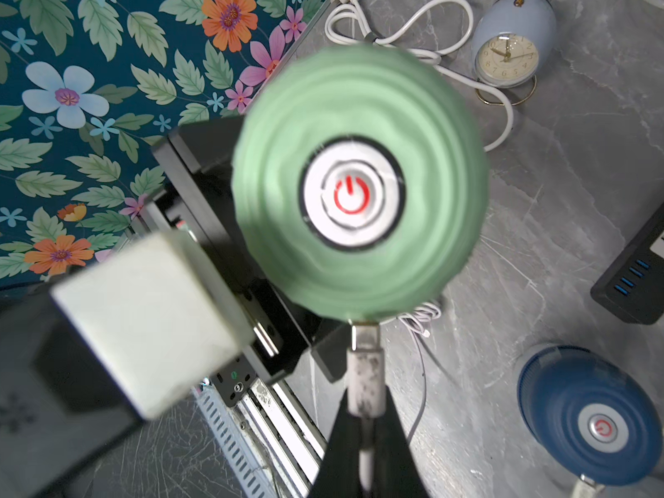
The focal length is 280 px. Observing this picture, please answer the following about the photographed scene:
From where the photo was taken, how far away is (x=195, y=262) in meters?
0.068

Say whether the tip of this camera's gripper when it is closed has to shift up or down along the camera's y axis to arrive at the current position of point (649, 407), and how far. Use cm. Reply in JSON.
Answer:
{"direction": "down", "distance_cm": 5.8}

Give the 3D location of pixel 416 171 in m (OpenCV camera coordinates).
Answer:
(0.024, -0.020, 0.074)

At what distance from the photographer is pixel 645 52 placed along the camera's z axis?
0.963 ft

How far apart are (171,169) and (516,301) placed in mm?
354

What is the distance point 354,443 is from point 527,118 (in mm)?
421

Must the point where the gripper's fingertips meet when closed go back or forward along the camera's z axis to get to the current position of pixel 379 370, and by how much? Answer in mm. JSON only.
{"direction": "back", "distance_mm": 20}

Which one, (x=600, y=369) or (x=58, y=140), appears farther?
(x=58, y=140)

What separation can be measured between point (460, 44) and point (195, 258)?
1.574 feet

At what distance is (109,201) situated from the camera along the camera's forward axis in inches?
22.67

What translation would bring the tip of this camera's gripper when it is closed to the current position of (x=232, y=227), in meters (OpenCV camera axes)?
(-0.055, -0.058, 0.036)

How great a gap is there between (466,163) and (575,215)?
339 mm

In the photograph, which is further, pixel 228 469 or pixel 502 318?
pixel 228 469

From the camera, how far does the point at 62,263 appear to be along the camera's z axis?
593 mm

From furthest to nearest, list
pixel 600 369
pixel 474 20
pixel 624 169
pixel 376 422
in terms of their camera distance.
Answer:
pixel 474 20, pixel 624 169, pixel 600 369, pixel 376 422

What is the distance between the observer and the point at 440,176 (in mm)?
73

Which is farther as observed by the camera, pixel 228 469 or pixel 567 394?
pixel 228 469

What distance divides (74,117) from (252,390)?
1.569 feet

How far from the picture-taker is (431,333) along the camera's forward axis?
13.68 inches

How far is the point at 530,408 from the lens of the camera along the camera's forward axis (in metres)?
0.222

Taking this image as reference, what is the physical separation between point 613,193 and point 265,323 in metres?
0.395

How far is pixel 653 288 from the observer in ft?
0.789

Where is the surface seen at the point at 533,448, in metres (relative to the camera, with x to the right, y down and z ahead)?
(0.218, 0.201, 0.285)

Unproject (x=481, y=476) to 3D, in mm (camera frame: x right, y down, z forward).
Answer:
(168, 237, 302)

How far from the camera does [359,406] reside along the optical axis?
3.00 inches

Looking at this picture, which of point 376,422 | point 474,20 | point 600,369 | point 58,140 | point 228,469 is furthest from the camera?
point 58,140

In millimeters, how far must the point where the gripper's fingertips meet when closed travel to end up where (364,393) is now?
23
